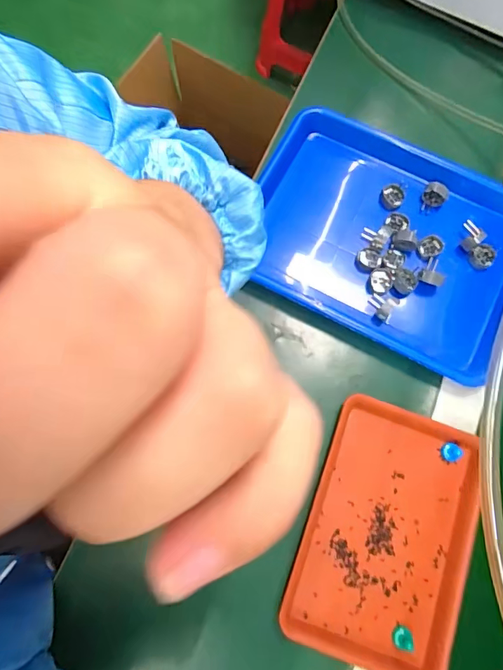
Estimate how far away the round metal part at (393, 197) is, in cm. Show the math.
Edges: (392, 183), (392, 211)
True size ≈ 3.4 cm
Size in the image = 211 - 183 = 28 px
Focal length ≈ 410 px
Depth = focal length · true size / size in the image = 410 · 3.4 / 28 = 49.8 cm
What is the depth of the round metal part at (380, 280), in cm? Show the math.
Edges: (381, 268), (381, 295)
True size ≈ 3.1 cm
Size in the image = 295 - 268 = 27 px
Depth = focal length · true size / size in the image = 410 · 3.1 / 27 = 47.1 cm
